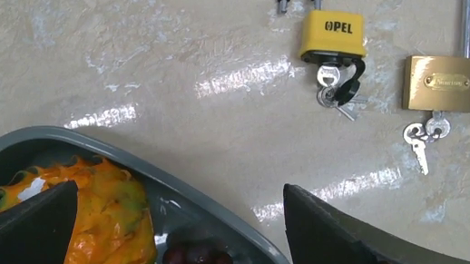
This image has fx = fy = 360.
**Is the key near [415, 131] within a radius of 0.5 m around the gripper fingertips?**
Yes.

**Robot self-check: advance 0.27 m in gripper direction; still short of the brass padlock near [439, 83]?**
No.

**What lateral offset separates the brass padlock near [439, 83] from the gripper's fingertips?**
Right: 0.206 m.

